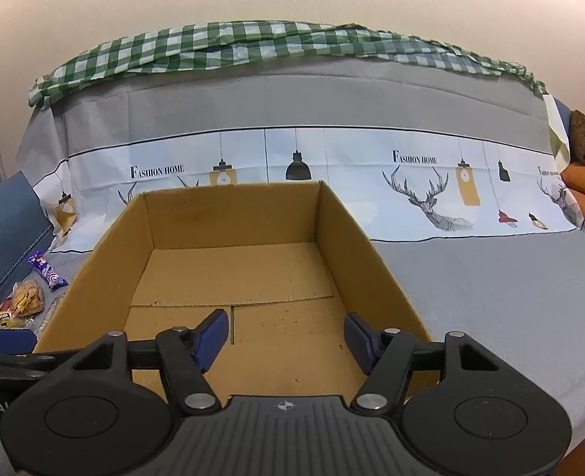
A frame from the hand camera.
I'd like to know which is nearer the camera: the point at column 454, row 144 or the point at column 320, row 314. Answer: point at column 320, row 314
Tell me how far into the scene the point at column 212, row 302 sits, measured from the camera. Measure in metres. Digits only. Answer: 0.352
the depth at the point at column 277, row 331? Measure in metres. Digits only. Answer: 0.318
Which of these two is further from the camera: the point at column 252, row 354, the point at column 501, row 185? Answer: point at column 501, row 185
I'd like the distance from the camera to the point at column 240, row 0. Measure in metres. Digits only. Answer: 0.601
